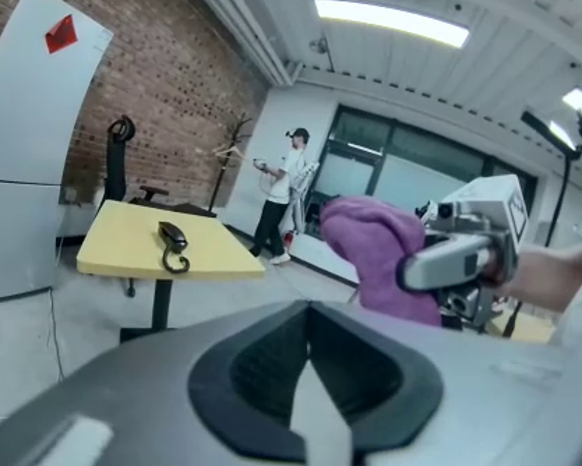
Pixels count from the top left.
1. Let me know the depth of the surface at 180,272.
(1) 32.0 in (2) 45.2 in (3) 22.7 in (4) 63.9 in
(3) 22.7 in
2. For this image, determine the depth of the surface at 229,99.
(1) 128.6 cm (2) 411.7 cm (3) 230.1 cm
(3) 230.1 cm
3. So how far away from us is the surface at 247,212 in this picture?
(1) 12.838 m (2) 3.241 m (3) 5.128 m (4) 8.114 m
(2) 3.241 m
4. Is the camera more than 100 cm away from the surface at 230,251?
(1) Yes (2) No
(2) No
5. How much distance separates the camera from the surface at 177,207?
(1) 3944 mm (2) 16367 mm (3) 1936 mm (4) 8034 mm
(3) 1936 mm
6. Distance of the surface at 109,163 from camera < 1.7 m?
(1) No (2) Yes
(2) Yes
